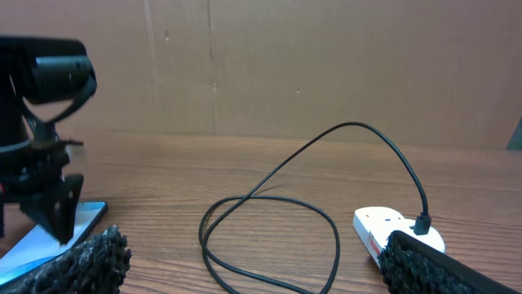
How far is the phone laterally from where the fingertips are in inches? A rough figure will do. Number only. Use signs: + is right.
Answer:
-10
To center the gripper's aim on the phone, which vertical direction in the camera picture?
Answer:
down
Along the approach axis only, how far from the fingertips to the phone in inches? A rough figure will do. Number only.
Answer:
6
